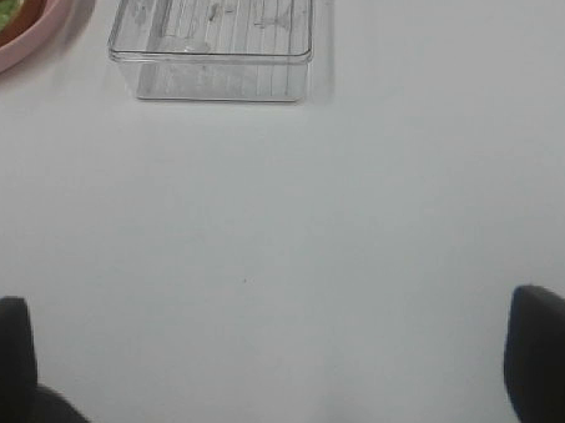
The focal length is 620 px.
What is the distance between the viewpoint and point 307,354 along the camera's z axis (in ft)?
1.104

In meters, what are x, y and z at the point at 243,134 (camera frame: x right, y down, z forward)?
(-0.026, -0.052, 0.412)

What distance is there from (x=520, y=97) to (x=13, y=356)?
1.273ft

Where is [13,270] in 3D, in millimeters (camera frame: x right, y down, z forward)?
(-158, 34, 365)

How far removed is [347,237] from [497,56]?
0.599 feet

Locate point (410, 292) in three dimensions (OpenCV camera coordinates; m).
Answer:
(0.071, 0.045, 0.353)

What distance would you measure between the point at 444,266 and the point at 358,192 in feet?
0.221

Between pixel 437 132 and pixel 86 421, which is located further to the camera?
pixel 437 132

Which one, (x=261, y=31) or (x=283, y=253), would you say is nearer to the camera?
(x=283, y=253)

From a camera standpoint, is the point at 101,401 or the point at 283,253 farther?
the point at 283,253

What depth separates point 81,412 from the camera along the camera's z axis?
32.4cm

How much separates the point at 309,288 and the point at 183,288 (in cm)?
7.2

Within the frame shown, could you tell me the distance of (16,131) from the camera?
1.372ft

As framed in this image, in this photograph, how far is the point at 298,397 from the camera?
12.82 inches

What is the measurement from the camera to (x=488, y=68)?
0.436 m

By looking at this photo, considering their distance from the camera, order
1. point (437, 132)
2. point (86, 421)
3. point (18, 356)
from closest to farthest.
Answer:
point (18, 356)
point (86, 421)
point (437, 132)

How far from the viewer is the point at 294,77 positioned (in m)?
0.407

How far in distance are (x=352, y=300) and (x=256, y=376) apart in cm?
6.7

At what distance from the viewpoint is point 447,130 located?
1.342 ft

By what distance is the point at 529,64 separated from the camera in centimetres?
43.7

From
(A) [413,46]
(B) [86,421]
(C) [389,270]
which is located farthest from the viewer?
(A) [413,46]

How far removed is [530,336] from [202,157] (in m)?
0.310

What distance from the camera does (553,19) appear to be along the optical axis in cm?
45.8
